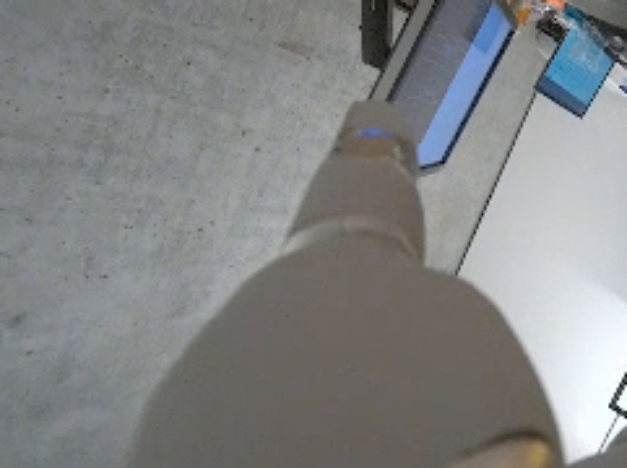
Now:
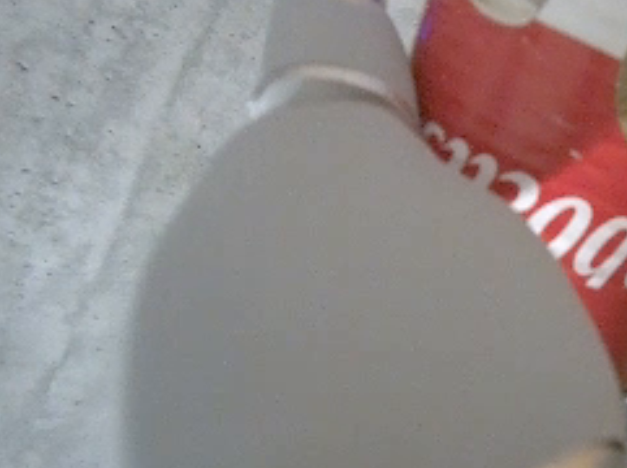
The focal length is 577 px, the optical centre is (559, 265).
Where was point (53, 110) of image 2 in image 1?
out of view
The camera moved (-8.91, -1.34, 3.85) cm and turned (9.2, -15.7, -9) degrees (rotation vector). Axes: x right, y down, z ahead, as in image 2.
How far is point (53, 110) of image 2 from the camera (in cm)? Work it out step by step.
Same point in image 1: out of view, so can't triangulate
Depth ~ 71.0 cm
